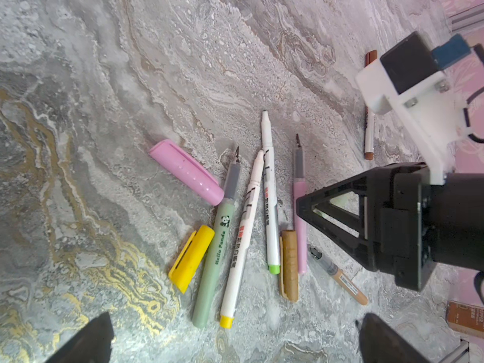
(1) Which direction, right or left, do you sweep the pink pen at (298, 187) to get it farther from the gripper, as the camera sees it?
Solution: Right.
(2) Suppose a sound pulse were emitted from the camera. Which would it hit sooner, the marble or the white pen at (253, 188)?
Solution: The marble.
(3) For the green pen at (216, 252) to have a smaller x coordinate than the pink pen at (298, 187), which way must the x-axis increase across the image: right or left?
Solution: Right.
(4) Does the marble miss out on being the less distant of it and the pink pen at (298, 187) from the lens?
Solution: No.
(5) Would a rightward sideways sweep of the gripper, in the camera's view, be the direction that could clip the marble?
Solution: No.
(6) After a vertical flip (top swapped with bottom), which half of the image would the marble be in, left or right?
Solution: Left.
